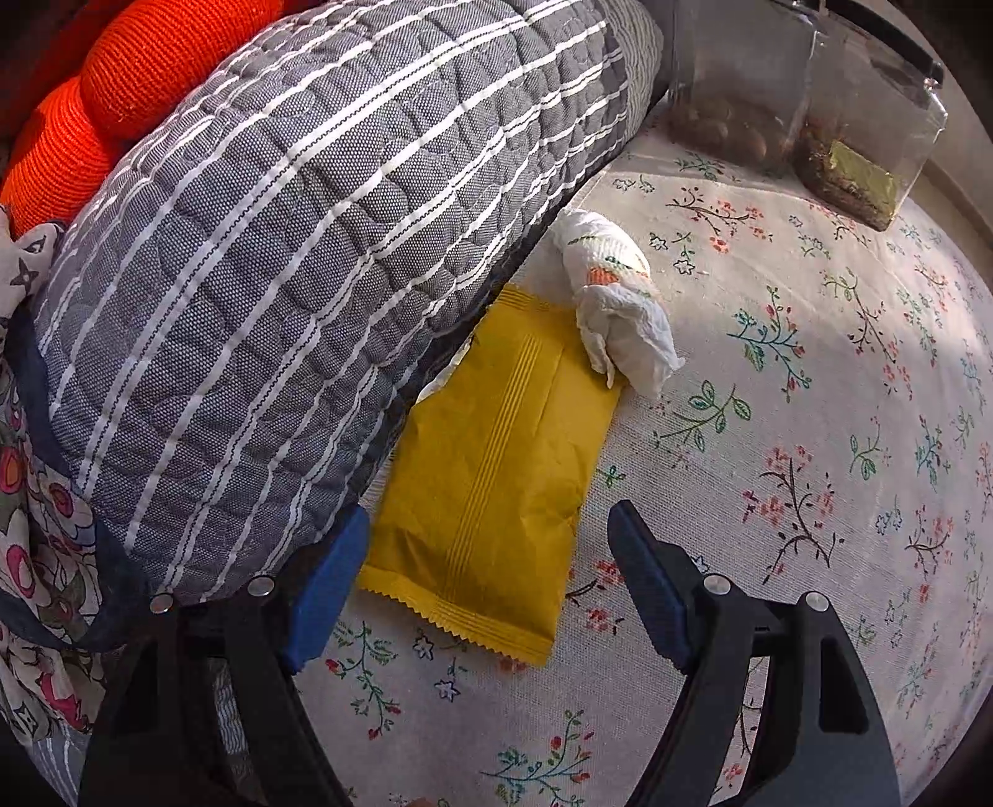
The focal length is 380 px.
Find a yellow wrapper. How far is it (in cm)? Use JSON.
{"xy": [473, 531], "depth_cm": 11.3}
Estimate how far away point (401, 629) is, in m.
0.122
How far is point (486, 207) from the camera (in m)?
0.126
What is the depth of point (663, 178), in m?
0.172
